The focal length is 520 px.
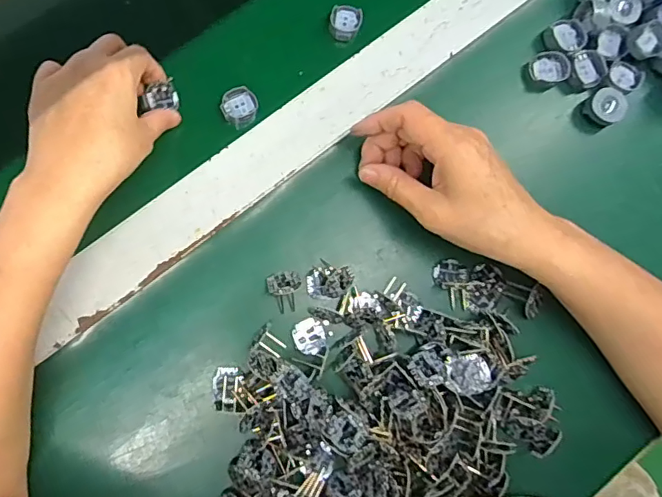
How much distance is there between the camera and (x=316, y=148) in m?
0.396

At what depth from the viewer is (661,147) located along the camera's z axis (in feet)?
1.443

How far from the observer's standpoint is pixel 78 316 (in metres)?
0.352

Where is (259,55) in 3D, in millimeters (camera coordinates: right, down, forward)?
(-60, -159, 403)

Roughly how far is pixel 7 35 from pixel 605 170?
853mm

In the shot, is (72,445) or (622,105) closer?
(72,445)

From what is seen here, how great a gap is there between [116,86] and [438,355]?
0.277 metres

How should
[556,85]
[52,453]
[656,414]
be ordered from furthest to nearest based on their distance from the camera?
1. [556,85]
2. [656,414]
3. [52,453]

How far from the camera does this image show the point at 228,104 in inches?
15.45

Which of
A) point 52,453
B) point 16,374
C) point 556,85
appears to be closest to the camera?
point 16,374

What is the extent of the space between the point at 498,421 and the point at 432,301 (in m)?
0.089

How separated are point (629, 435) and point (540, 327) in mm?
88

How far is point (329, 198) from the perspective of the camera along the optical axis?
0.395 metres

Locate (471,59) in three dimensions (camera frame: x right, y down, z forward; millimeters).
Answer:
(109, -154, 424)

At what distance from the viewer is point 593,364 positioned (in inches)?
15.97

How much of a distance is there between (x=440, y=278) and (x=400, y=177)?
0.084 metres

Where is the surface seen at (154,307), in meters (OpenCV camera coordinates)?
(-0.128, 0.042, 0.361)

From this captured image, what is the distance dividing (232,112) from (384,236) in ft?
0.499

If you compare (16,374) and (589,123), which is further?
(589,123)

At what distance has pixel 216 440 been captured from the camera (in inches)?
14.20

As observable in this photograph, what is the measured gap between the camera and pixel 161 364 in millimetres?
359

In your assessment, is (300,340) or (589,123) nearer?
(300,340)

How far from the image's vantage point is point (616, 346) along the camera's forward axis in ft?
1.243
